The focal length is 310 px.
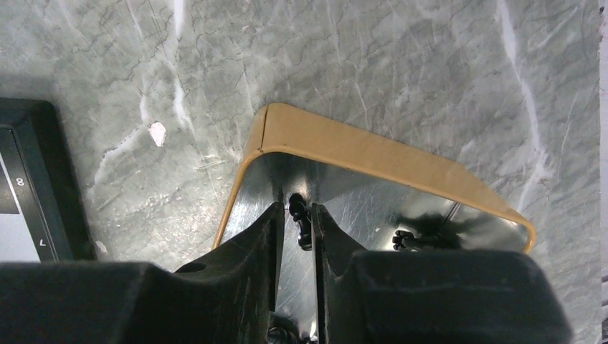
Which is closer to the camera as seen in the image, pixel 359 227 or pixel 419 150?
pixel 419 150

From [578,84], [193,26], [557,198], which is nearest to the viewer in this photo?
[193,26]

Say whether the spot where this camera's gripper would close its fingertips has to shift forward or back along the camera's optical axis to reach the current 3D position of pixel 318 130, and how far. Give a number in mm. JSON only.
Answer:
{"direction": "back", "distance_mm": 26}

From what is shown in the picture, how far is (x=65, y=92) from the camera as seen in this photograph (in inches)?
5.05

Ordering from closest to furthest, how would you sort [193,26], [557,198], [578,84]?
[193,26] < [578,84] < [557,198]

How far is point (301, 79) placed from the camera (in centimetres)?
13.4

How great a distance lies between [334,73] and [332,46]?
0.01 metres

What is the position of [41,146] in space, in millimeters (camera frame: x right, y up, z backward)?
(-109, 10, -125)

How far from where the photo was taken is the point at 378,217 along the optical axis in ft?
0.55

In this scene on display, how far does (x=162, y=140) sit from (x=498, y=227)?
152 millimetres

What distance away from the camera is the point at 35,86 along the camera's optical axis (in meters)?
0.13

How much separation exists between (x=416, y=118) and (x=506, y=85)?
0.04 m

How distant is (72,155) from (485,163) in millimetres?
200

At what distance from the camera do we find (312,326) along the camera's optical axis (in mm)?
201

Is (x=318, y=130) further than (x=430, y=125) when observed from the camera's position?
No

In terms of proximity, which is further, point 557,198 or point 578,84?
point 557,198

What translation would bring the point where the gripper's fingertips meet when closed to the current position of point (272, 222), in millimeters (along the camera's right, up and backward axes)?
(-9, -1, 30)

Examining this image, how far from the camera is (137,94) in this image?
0.430ft

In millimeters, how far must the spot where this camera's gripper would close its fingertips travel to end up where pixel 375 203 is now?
42

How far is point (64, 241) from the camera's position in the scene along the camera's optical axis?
14.3 centimetres

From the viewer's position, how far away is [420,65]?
13.5cm

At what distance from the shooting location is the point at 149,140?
0.461 feet

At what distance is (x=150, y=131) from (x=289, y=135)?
0.235ft

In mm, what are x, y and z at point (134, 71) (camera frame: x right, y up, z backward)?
(-72, 41, -127)

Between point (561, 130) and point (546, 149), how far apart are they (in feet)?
0.04

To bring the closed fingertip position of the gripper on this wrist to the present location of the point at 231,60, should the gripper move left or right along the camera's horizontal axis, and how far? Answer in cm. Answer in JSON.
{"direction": "left", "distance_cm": 2.7}

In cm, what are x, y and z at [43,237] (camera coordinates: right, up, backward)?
(-12.1, -3.1, -14.0)
